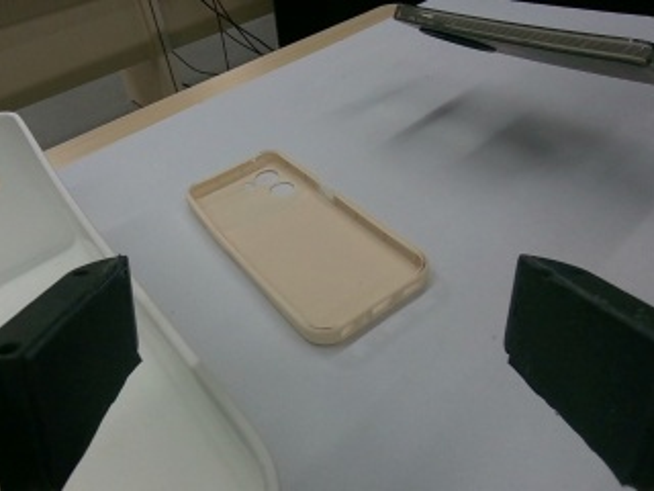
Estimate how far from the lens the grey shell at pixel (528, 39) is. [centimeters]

27.5 centimeters

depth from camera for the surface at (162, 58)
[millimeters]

1610 millimeters

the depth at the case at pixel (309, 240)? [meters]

0.276 meters

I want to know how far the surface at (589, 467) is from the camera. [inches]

6.9 inches

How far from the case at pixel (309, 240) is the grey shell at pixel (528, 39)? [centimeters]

17.7 centimeters

